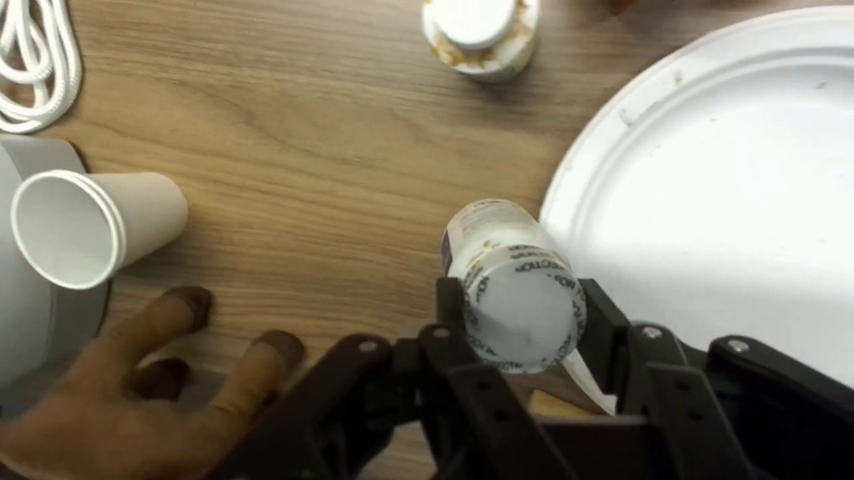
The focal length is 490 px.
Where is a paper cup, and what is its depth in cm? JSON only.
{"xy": [93, 221], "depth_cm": 27.1}
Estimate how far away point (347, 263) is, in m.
0.29
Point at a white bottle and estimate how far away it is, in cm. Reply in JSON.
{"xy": [526, 307], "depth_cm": 15.0}
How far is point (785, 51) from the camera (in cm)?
20.4
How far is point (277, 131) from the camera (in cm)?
27.8
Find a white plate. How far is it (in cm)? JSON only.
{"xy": [698, 211], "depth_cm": 24.3}
